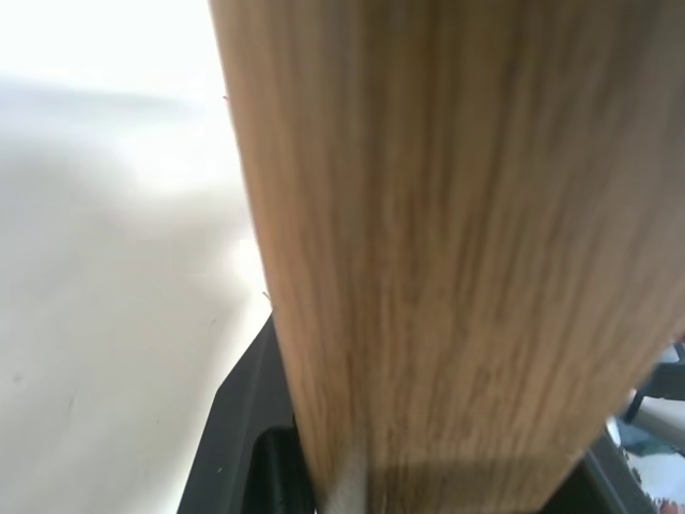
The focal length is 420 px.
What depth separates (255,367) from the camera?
0.226ft

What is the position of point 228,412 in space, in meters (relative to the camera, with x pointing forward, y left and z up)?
(0.063, 0.017, -0.023)

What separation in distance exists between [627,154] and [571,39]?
1.2 cm

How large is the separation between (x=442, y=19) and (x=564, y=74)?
0.012m

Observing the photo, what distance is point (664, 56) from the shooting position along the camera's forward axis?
0.036 meters

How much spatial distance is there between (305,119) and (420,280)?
0.067 feet

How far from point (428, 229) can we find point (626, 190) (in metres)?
0.020

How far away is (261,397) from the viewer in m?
0.064

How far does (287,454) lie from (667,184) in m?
0.057

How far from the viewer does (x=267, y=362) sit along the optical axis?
0.226ft

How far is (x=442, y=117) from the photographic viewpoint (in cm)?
3.9

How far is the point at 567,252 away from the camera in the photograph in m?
0.044

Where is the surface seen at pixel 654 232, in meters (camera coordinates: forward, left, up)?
(0.043, -0.032, 0.003)

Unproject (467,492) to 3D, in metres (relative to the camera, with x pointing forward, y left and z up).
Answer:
(0.060, -0.018, -0.034)

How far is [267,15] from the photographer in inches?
1.51

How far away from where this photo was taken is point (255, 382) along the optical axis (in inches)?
2.61

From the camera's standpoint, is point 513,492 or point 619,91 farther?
point 513,492

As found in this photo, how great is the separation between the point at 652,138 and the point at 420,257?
0.024 metres

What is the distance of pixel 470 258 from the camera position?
0.145ft
